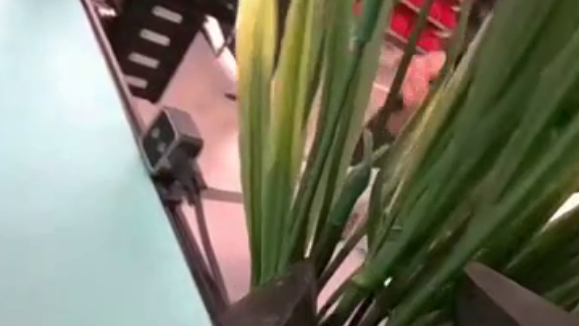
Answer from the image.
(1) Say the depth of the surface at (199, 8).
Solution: 87.8 cm
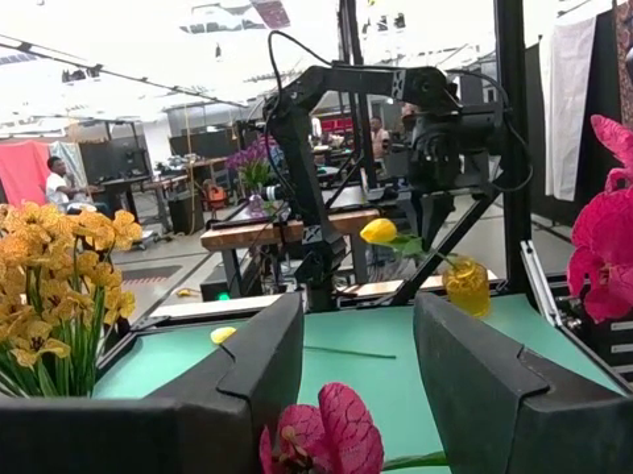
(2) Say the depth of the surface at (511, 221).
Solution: 73.9 cm
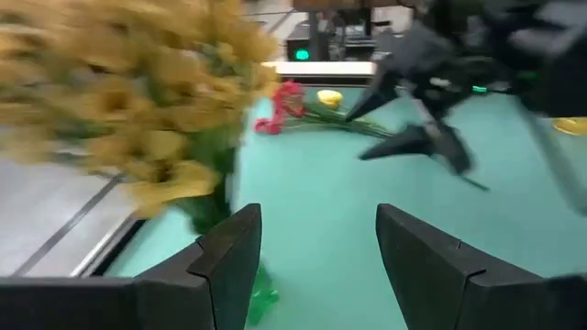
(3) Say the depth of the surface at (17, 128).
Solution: 11.4 cm
